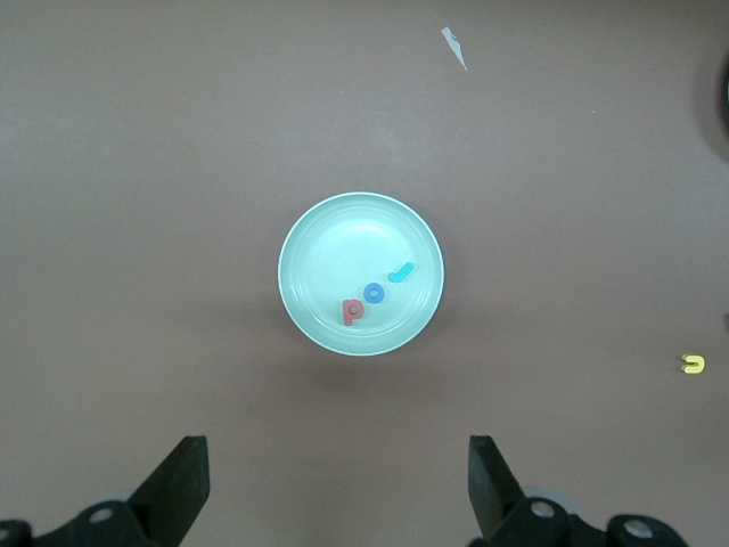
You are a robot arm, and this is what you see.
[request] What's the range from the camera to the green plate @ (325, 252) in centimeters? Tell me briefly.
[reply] Around 54.1 cm.
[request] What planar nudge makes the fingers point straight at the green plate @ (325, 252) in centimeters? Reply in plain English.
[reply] Needs 4.3 cm left and 6.1 cm up to point at the green plate @ (325, 252).
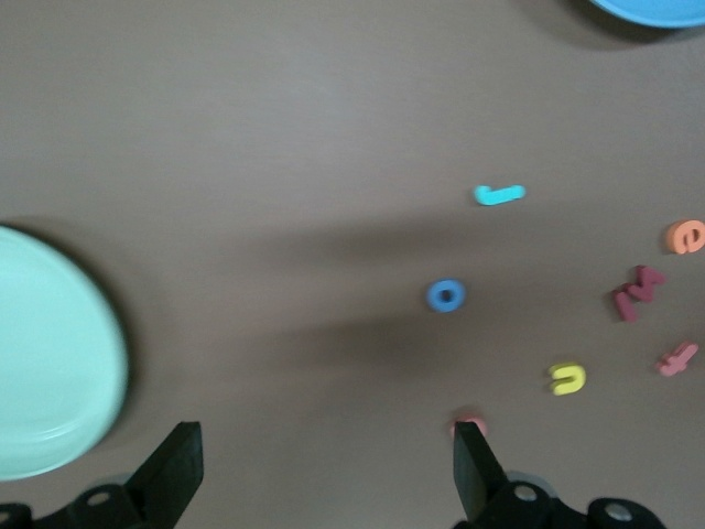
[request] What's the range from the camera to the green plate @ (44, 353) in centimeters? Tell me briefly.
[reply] Around 32.3 cm.
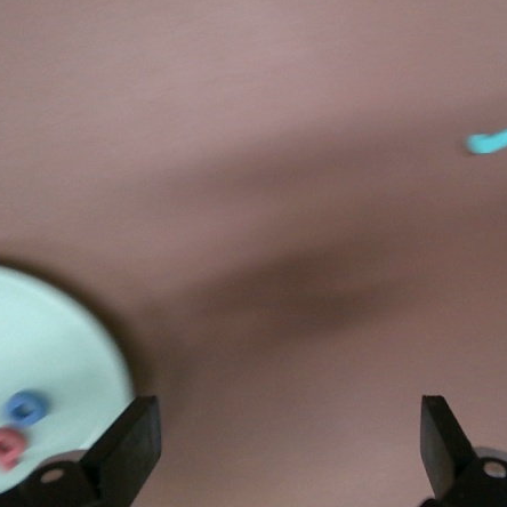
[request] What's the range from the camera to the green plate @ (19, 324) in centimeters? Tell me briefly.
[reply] Around 29.0 cm.
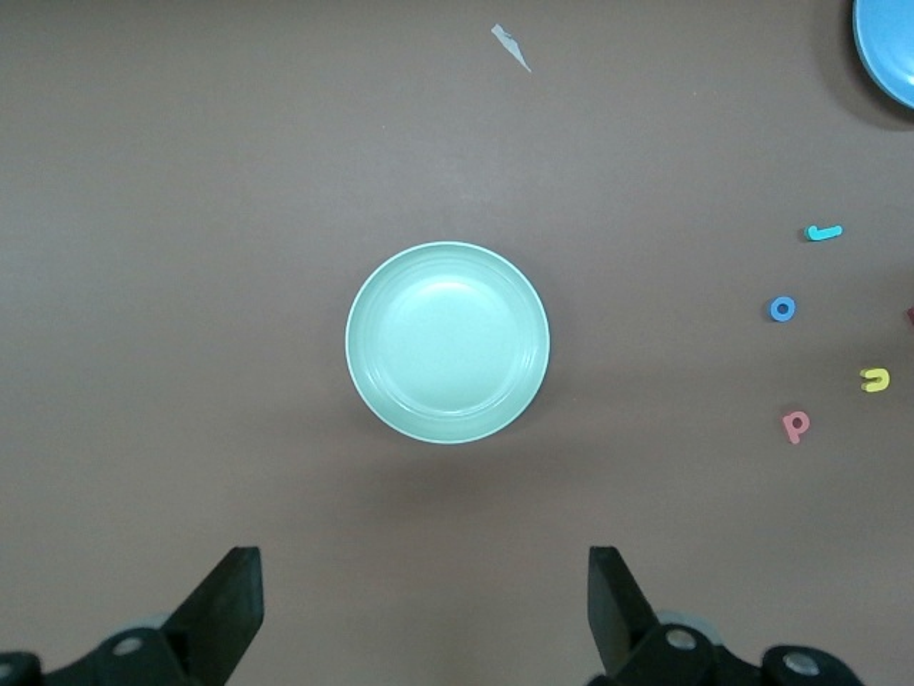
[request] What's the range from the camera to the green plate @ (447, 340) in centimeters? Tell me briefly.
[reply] Around 55.3 cm.
